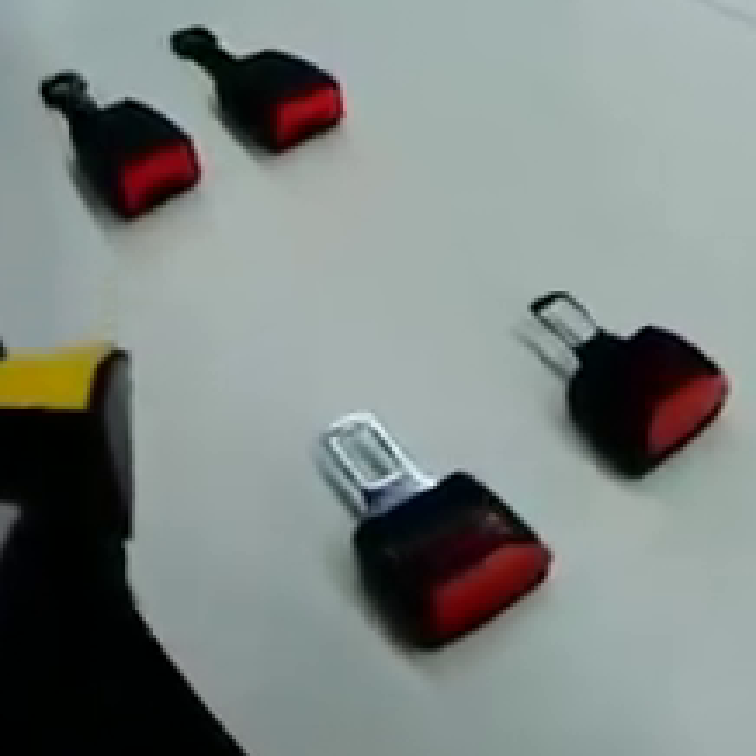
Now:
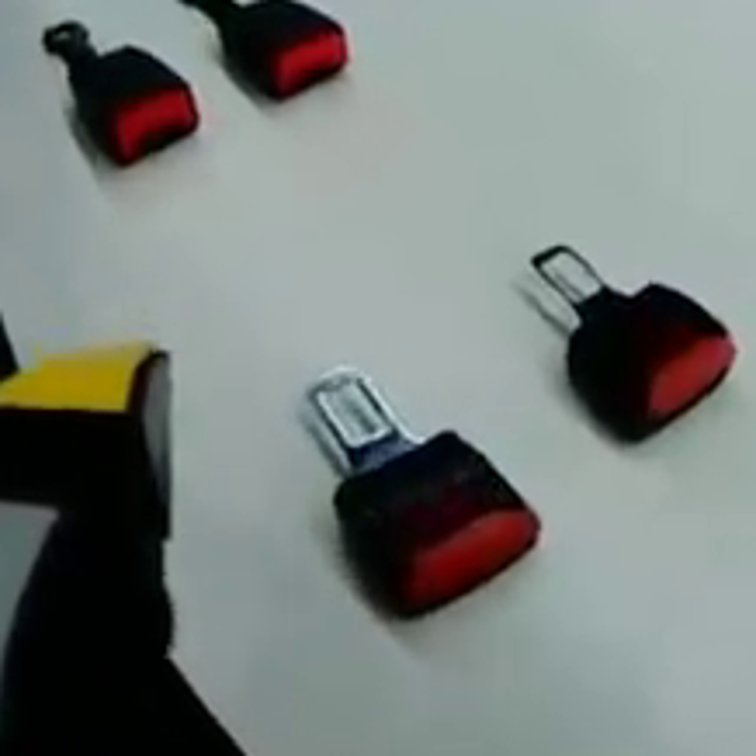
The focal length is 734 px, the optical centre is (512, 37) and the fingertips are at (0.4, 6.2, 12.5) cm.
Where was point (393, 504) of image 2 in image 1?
[410, 543]
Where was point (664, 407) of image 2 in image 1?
[662, 442]
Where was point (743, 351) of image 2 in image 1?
[736, 389]
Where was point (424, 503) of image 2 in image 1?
[440, 541]
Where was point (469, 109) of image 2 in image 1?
[461, 159]
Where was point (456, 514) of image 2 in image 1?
[470, 550]
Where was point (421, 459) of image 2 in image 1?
[434, 499]
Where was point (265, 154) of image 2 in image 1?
[264, 206]
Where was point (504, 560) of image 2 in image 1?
[519, 591]
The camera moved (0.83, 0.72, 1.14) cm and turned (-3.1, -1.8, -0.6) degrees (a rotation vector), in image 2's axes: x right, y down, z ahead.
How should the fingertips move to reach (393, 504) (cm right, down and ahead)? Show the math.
In image 1: (410, 543)
Lens distortion: large, but it has little effect on this depth
With the camera's turn undone = (410, 543) rotated by (3.1, 1.8, 0.6) degrees = (432, 484)
Parallax in x = 432 - 393 = 39 px
Pixels from centre = 432 - 512 = -80 px
Depth = (focal length * move right - pixels from centre * move ahead) / parallax = (734 * 0.83 - (-80) * 1.14) / 39 = (609.22 - (-91.2)) / 39 = 700.42 / 39 = 18.0 cm
Right of the camera ≈ -3.4 cm
Down from the camera ≈ 13.6 cm
From the fingertips = (right, down, depth) - fingertips = (-3.4, 13.6, 18.0) - (0.4, 6.2, 12.5) = (-3.8, 7.4, 5.5) cm
Would the fingertips close on that exact spot? no
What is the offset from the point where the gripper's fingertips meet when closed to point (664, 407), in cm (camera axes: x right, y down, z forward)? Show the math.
In image 1: (662, 442)
Lens distortion: too large to triangulate
Estimated depth ≈ 22.9 cm
Right of the camera ≈ 5.3 cm
Down from the camera ≈ 12.9 cm
From the fingertips = (right, down, depth) - fingertips = (5.3, 12.9, 22.9) - (0.4, 6.2, 12.5) = (4.9, 6.7, 10.4) cm
Would the fingertips close on that exact spot? no
